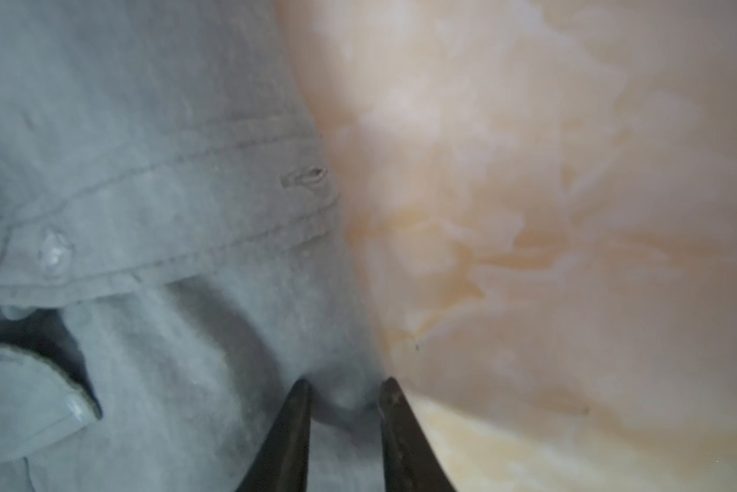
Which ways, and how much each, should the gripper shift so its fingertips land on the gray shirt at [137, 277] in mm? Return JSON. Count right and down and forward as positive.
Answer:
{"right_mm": -47, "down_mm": -47, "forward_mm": -4}
